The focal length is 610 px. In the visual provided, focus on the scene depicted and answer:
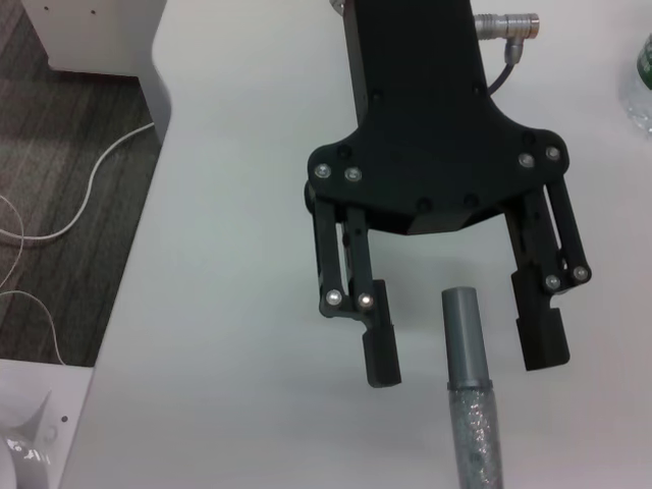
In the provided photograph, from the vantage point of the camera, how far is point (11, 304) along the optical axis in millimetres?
1137

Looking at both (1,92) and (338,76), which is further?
(1,92)

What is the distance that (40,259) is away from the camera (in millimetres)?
1186

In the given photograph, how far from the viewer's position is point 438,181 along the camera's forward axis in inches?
7.44

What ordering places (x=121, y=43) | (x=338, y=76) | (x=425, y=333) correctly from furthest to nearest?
(x=121, y=43)
(x=338, y=76)
(x=425, y=333)

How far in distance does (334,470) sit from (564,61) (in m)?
0.28

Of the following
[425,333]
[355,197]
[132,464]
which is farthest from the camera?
[425,333]

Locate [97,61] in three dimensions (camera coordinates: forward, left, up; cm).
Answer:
(133.4, 50.4, 39.5)

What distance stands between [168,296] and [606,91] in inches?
11.04

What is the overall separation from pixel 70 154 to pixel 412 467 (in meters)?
1.24

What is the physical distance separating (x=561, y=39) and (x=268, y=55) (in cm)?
18.7

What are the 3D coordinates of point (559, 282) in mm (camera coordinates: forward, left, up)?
(191, -70, -11)

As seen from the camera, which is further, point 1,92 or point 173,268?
point 1,92

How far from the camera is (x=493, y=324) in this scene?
0.958 feet

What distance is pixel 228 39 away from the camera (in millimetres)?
391

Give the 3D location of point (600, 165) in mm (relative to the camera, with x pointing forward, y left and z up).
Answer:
(343, -148, 44)

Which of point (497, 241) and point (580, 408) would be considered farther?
point (497, 241)

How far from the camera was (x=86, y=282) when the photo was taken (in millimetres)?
1163

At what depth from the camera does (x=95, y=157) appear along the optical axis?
1314mm

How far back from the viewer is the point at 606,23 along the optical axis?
1.330ft

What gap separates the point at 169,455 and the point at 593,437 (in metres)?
0.18

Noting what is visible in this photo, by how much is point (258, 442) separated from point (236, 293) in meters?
0.07

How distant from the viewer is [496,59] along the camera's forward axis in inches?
15.20
